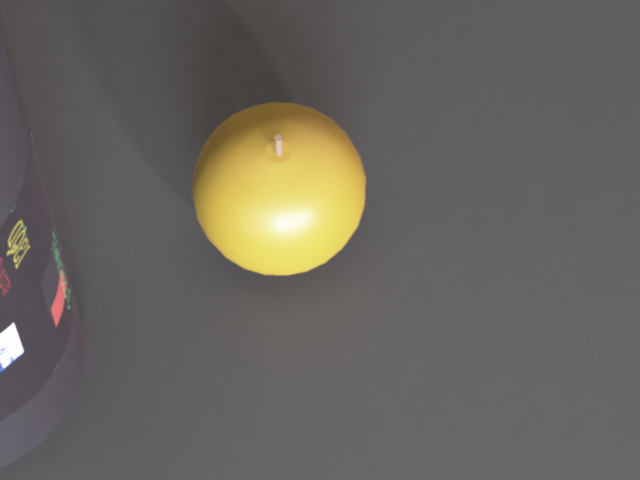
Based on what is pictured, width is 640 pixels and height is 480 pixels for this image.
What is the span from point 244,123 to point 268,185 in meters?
0.026

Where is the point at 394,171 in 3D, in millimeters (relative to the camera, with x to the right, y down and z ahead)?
(27, -25, 708)

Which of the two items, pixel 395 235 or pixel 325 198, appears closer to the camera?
pixel 325 198

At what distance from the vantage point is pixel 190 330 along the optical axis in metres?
0.681

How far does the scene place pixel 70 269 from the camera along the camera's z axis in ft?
2.265

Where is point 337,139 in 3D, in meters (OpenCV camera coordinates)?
(0.006, -0.034, 0.660)

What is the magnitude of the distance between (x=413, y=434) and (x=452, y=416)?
1.5cm

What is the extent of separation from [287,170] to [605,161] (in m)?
0.132

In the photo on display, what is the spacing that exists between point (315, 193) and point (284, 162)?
0.57 inches

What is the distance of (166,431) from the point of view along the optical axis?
0.666 m

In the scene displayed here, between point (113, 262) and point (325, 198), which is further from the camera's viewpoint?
point (113, 262)

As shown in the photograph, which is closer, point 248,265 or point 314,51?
point 248,265

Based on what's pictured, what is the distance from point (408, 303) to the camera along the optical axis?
68.7 centimetres

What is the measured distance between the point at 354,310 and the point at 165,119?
102 millimetres

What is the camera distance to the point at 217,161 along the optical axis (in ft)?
2.147

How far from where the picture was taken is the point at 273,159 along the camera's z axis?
0.648 metres

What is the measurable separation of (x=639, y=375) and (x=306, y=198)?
134 millimetres

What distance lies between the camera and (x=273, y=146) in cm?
65.0

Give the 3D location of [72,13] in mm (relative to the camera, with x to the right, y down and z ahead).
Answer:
(-93, -85, 734)

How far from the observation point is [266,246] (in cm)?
65.2

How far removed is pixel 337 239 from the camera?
2.168ft
